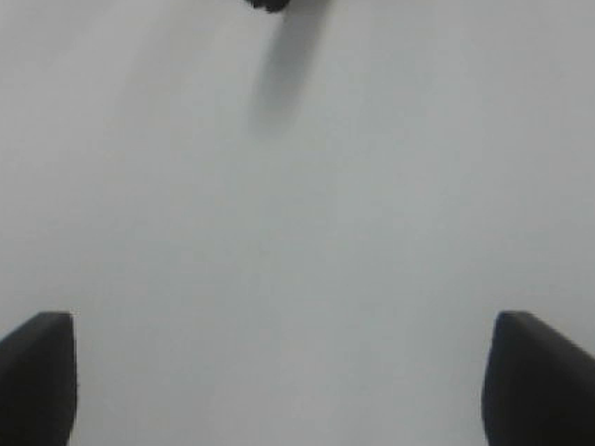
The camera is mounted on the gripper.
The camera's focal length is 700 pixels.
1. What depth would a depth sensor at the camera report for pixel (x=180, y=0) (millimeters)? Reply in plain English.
Around 492mm.
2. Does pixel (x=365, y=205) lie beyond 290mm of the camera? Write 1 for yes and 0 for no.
1
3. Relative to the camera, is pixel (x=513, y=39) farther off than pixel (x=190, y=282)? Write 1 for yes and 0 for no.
1
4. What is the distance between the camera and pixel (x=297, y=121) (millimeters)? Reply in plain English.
Estimated at 439mm.
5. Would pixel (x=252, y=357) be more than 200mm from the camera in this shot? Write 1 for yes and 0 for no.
1
